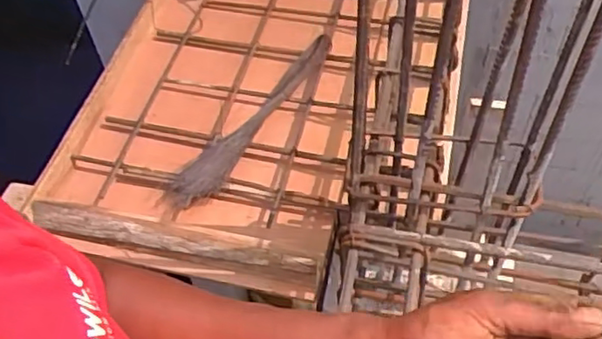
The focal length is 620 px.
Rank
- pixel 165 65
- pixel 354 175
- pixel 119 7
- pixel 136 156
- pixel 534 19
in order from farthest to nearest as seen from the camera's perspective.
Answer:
pixel 119 7, pixel 165 65, pixel 136 156, pixel 354 175, pixel 534 19

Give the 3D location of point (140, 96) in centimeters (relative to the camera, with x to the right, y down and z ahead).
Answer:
(-34.8, -15.8, 133.4)

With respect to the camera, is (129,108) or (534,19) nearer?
(534,19)

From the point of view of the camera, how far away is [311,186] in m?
1.201

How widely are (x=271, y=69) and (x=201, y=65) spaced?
16.3 cm

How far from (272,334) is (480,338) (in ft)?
0.460

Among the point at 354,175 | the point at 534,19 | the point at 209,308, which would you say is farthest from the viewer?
the point at 354,175

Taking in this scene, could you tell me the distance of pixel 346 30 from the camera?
1.442 m

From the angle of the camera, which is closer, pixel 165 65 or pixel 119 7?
pixel 165 65

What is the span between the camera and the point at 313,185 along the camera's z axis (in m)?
1.202

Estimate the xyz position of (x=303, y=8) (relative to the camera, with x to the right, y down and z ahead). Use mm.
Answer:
(5, -392, 1499)

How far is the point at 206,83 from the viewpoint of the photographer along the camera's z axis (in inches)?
53.40

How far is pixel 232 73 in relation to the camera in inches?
54.31

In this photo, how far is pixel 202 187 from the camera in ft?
3.679

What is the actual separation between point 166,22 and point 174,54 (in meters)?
0.141

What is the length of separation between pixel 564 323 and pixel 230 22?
1265 mm

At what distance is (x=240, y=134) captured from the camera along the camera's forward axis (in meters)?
1.215

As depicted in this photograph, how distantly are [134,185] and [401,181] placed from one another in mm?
591

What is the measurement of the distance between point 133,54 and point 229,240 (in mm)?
590

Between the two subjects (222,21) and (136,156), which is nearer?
(136,156)

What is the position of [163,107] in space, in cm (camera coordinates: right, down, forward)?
(-29.2, -13.1, 131.0)

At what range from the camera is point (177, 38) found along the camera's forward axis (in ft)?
4.798

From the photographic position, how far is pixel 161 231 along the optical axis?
1060 mm
